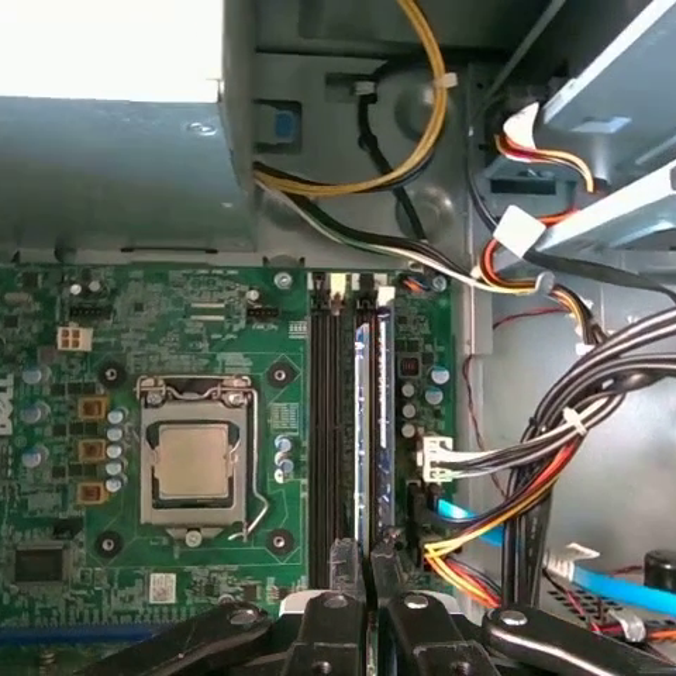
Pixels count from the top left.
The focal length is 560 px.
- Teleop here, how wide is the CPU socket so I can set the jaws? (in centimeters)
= 5.0
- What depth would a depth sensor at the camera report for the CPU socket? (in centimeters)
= 24.8
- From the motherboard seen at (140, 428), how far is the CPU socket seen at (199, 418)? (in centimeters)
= 2.7
